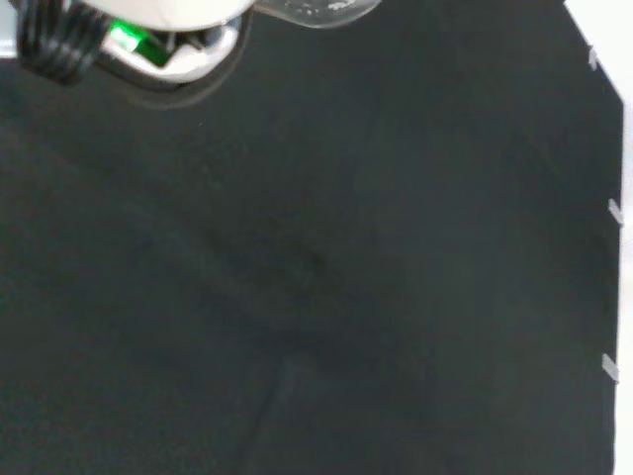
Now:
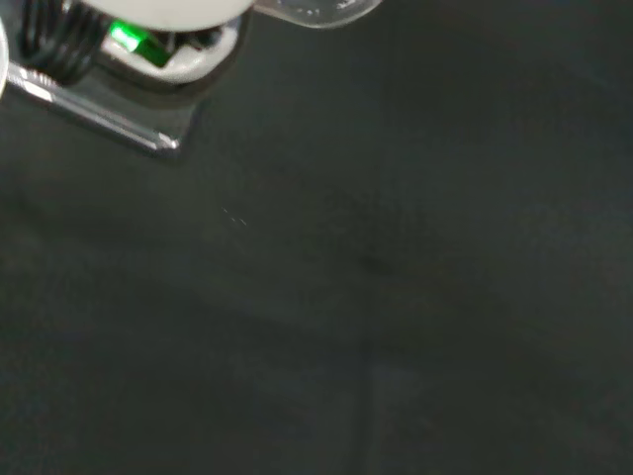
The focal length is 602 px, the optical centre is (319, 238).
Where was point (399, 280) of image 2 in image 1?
[335, 282]
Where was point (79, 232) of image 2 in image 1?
[62, 135]
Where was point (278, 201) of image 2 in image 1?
[255, 171]
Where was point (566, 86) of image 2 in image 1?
[521, 155]
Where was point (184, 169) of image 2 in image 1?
[179, 109]
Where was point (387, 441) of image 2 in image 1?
[281, 425]
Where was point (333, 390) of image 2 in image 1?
[250, 365]
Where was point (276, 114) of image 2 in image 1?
[278, 86]
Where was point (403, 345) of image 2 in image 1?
[320, 343]
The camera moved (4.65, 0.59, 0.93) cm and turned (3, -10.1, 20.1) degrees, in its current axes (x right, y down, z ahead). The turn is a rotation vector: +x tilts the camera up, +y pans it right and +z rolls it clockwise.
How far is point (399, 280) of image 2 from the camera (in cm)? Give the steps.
In image 1: (335, 282)
Lens distortion: small
With the camera's turn undone = (335, 282) rotated by (-3, 10.1, -20.1) degrees = (461, 287)
Disparity in x = 461 - 399 = 62 px
Pixels from centre = 461 - 319 = 142 px
Depth = (focal length * move right - pixels from centre * move ahead) / disparity = (602 * 4.65 - 142 * 0.93) / 62 = (2799.3 - 132.06) / 62 = 2667.24 / 62 = 43.0 cm
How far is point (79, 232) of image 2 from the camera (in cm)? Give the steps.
In image 1: (62, 135)
Lens distortion: small
With the camera's turn undone = (62, 135) rotated by (-3, 10.1, -20.1) degrees = (166, 242)
Disparity in x = 166 - 79 = 87 px
Pixels from centre = 166 - 319 = -153 px
Depth = (focal length * move right - pixels from centre * move ahead) / disparity = (602 * 4.65 - (-153) * 0.93) / 87 = (2799.3 - (-142.29)) / 87 = 2941.59 / 87 = 33.8 cm
